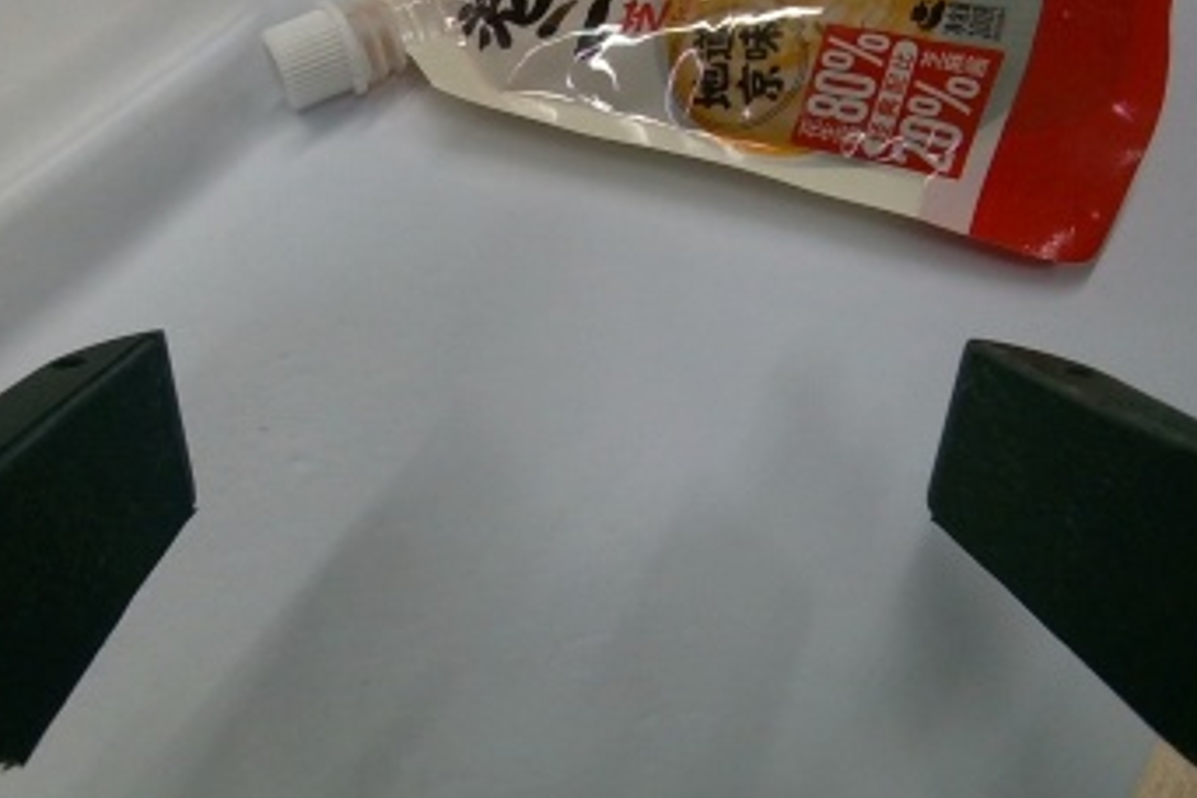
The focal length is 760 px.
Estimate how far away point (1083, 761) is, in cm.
9.9
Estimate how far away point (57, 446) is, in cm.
6.9
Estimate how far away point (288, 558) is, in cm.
12.4
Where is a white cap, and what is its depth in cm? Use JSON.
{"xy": [320, 54], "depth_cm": 15.9}
